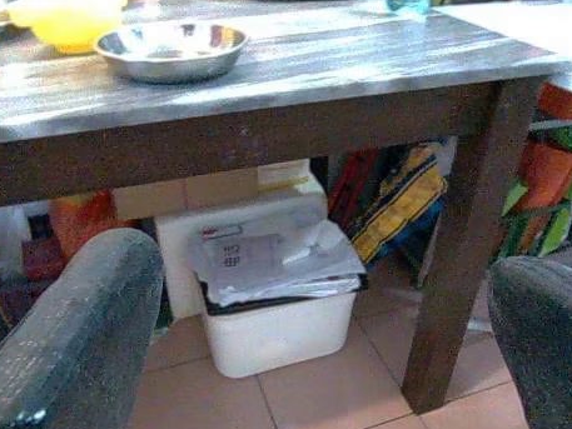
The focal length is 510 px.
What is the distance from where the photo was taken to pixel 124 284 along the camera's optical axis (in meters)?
0.081

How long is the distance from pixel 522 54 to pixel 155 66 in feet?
1.385

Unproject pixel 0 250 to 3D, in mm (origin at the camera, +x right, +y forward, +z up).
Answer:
(-587, 1051, -75)

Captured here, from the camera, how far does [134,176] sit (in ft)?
1.659

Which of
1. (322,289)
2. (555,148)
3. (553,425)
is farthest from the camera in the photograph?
(555,148)

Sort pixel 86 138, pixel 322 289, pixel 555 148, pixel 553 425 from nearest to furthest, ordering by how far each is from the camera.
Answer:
pixel 553 425, pixel 86 138, pixel 322 289, pixel 555 148

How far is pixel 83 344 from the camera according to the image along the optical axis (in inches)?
2.60

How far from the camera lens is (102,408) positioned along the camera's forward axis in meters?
0.072

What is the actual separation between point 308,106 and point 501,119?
0.276m

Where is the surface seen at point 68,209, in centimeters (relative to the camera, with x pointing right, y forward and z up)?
(-42.9, 101.0, 0.9)

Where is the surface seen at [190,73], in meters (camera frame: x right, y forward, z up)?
(-0.090, 0.490, 0.134)

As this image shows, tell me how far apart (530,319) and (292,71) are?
0.492 metres

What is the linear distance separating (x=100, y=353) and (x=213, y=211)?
3.298 ft

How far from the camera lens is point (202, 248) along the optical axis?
104.9 cm

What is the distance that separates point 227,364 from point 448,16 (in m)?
0.754

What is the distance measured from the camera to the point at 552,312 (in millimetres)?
80

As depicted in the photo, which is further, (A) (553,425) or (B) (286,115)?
(B) (286,115)

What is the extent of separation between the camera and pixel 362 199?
1265mm

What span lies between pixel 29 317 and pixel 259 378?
106.4 centimetres

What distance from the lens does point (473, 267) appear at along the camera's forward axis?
798mm

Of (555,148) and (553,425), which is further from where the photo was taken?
(555,148)

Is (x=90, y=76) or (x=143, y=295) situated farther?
(x=90, y=76)

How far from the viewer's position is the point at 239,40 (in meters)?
0.537
